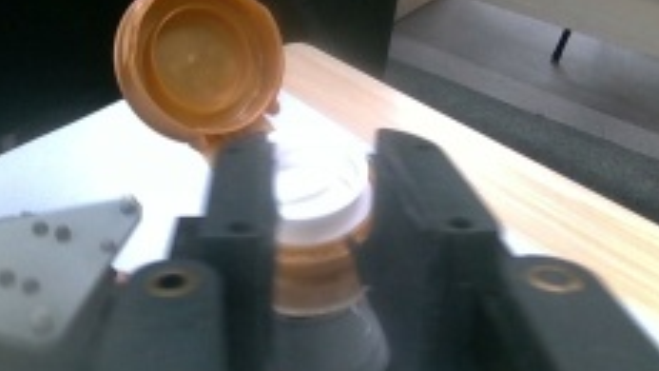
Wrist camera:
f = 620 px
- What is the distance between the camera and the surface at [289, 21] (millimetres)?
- Maybe 1325 millimetres.
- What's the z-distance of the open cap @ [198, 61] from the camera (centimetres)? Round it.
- The depth is 16 centimetres.
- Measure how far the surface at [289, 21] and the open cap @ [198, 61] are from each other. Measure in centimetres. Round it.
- About 121 centimetres, straight-line.
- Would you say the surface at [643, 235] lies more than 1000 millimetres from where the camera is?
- No.
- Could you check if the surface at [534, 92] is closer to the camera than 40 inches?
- No.
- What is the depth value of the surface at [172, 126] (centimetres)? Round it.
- Roughly 16 centimetres from the viewpoint.
